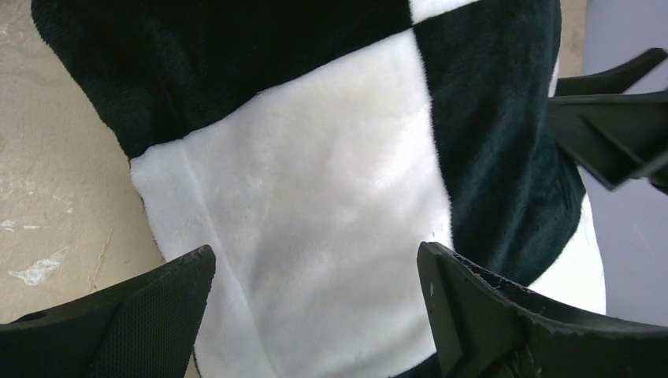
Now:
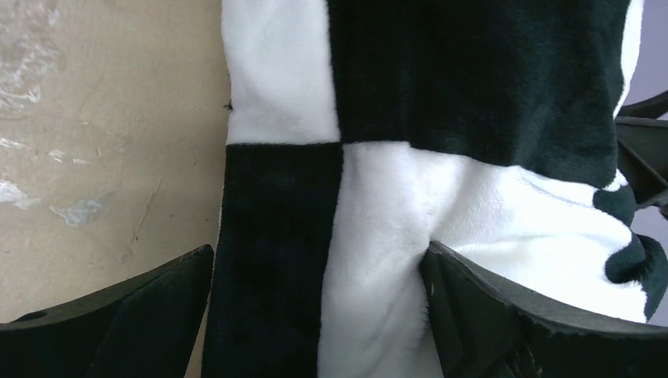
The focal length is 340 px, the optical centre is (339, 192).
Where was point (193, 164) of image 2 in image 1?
[141, 213]
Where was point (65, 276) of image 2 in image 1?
hidden
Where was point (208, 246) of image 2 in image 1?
on the gripper
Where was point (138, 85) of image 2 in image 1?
[77, 150]
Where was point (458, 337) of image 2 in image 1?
on the gripper
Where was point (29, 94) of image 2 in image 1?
out of view
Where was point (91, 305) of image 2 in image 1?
on the gripper
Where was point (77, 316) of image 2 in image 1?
on the gripper
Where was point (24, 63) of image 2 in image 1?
out of view
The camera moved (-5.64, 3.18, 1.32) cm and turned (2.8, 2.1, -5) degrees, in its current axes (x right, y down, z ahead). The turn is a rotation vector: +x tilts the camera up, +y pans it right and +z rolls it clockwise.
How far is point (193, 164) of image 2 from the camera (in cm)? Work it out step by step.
In image 1: (141, 213)
Lens distortion: small
With the camera's turn undone = (141, 213) rotated by (-2.8, -2.1, 5) degrees = (121, 212)
Parallax in x = 121 - 193 = -72 px
Pixels from centre = 121 - 339 = -218 px
Depth = (focal length * move right - pixels from centre * move ahead) / parallax = (340 * (-5.64) - (-218) * 1.32) / (-72) = (-1917.6 - (-287.76)) / (-72) = -1629.84 / (-72) = 22.6 cm
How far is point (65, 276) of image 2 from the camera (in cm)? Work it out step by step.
In image 1: hidden, so can't triangulate
Estimated depth ≈ 18.7 cm
